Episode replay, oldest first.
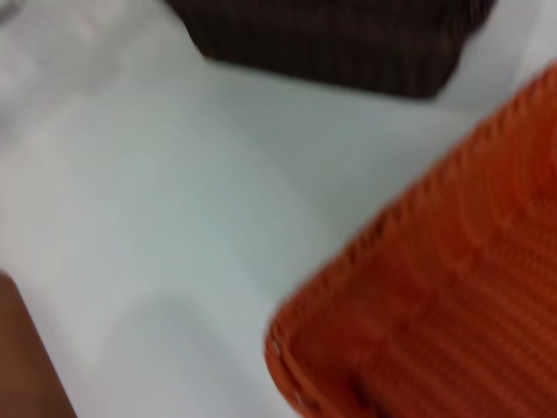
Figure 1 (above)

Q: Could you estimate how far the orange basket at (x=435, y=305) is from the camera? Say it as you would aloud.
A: Thirty-four centimetres
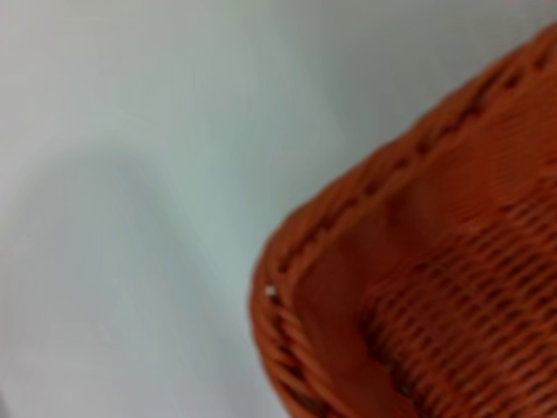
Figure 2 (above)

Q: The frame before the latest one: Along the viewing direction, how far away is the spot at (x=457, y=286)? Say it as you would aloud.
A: Thirty-four centimetres
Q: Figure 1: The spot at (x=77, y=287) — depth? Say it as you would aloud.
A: Forty-three centimetres
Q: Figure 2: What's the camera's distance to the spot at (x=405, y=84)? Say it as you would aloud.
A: Twenty-five centimetres
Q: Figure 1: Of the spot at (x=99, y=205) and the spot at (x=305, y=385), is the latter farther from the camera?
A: No
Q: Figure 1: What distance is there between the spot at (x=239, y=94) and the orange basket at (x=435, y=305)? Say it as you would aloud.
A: Twenty-five centimetres
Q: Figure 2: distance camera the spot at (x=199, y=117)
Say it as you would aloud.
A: Twenty-six centimetres
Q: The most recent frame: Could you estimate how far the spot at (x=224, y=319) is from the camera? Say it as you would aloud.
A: Twenty-six centimetres
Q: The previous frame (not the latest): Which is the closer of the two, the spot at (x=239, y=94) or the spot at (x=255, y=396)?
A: The spot at (x=255, y=396)
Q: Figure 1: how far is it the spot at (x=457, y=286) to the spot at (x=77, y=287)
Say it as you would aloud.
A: Twenty-nine centimetres
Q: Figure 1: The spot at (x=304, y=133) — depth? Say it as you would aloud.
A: Forty-four centimetres
